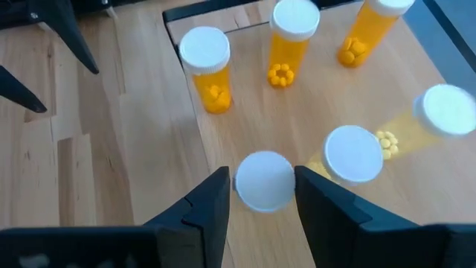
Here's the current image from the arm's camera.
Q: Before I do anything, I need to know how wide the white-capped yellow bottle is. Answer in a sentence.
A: I'd say 0.026 m.
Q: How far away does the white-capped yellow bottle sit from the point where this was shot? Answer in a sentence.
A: The white-capped yellow bottle sits about 0.102 m away.
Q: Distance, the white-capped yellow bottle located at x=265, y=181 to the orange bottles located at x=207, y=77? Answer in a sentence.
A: They're about 0.065 m apart.
